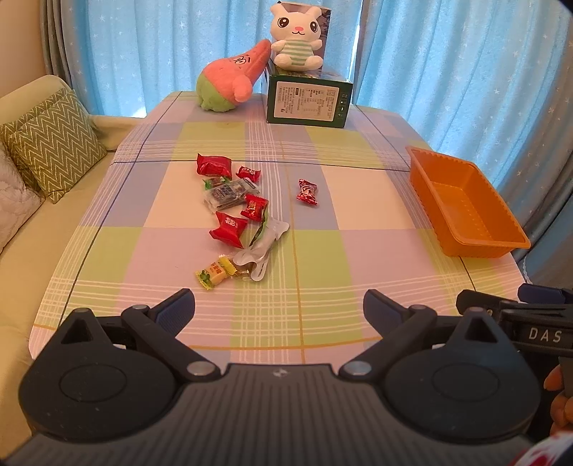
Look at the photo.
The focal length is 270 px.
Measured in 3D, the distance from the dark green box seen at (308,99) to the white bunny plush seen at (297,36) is 6.3 inches.
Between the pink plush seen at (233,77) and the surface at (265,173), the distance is 12.3 inches.
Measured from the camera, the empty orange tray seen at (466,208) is 19.0 inches away.
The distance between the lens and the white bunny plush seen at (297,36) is 20.0 inches.
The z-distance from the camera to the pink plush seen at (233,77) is 23.3 inches.
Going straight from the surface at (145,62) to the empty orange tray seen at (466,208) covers 50.6 inches.
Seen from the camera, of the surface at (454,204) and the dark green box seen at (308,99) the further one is the dark green box seen at (308,99).
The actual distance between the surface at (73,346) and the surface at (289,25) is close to 26.4 inches.
